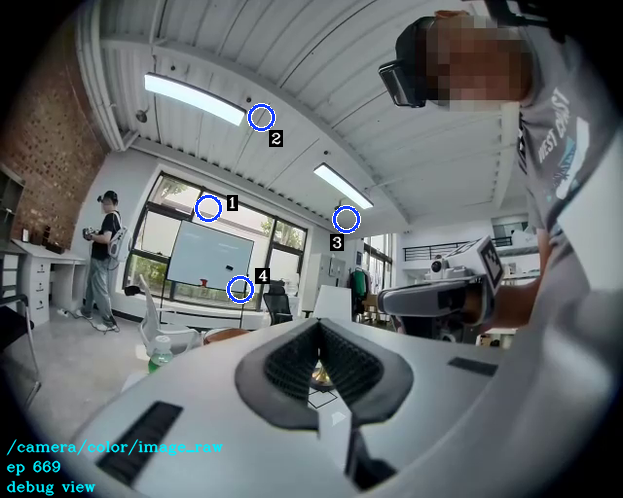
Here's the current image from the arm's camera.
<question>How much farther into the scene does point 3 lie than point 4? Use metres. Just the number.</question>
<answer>1.74</answer>
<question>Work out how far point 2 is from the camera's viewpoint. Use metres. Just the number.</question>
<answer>1.40</answer>
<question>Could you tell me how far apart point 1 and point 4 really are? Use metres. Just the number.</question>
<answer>1.82</answer>
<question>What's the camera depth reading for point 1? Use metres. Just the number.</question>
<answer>2.59</answer>
